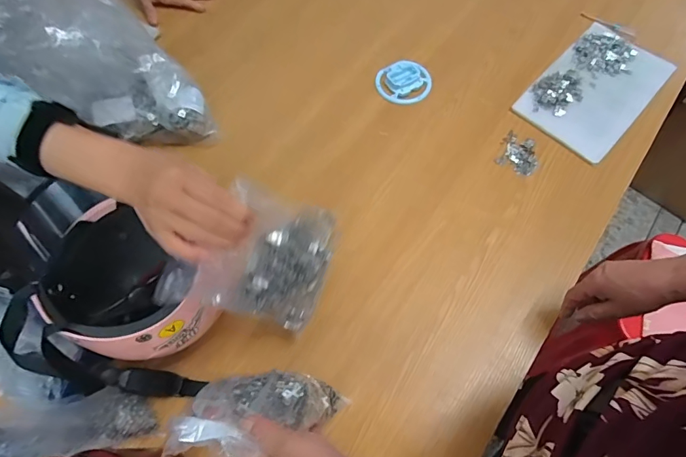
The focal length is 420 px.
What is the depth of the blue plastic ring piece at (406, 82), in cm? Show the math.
Edges: (374, 82), (432, 82)
Actual size: about 10.9 cm
Apparent size = 432 - 374 = 58 px
Depth = focal length * actual size / apparent size = 420 * 10.9 / 58 = 78.9 cm
